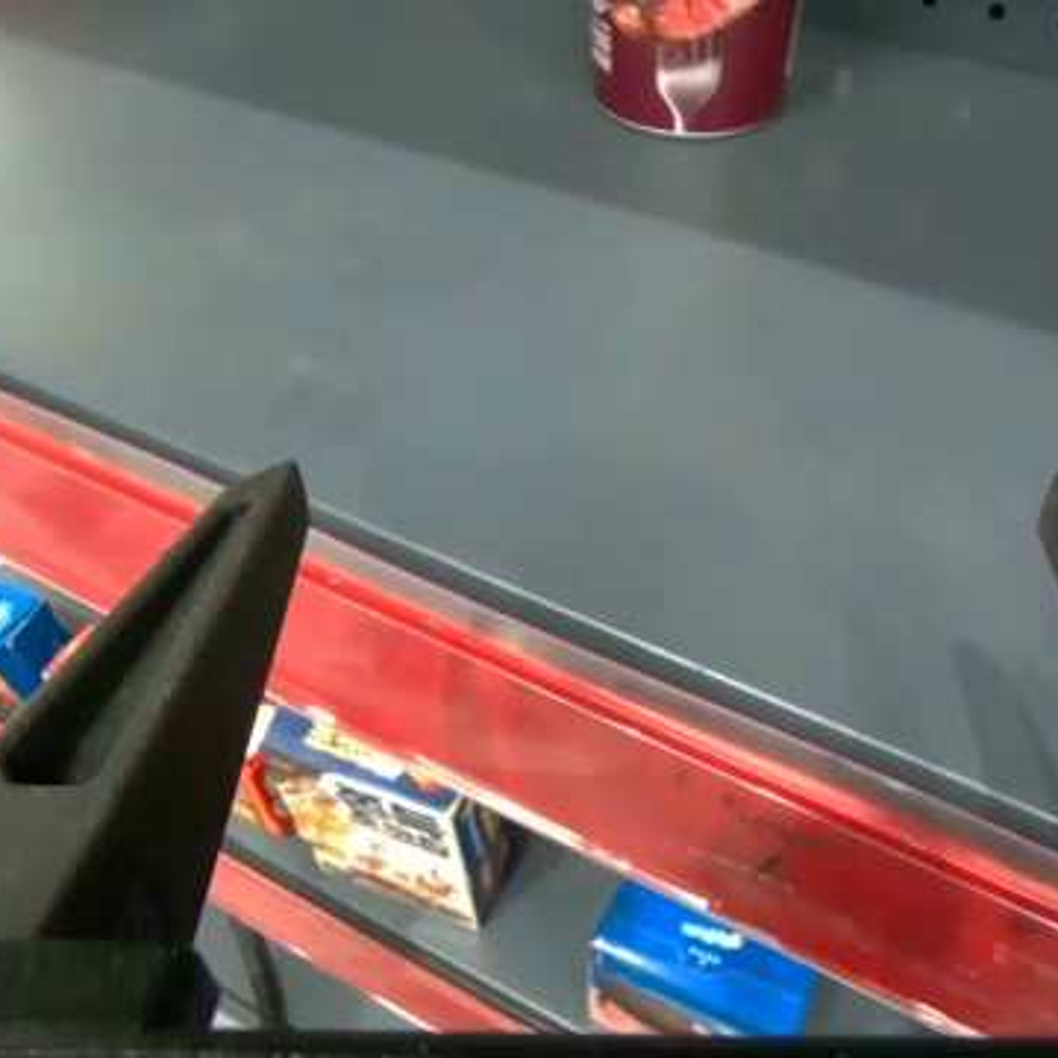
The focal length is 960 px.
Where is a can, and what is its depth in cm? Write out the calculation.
Location: (692, 57)
Endpoints: (595, 69), (789, 69)
Apparent size = 789 − 595 = 194 px
Actual size ≈ 6.2 cm
Distance from the camera = focal length × actual size ÷ apparent size = 960 × 6.2 ÷ 194 = 30.7 cm
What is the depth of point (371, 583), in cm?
18.7
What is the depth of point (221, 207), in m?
0.270
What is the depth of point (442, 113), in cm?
30.3
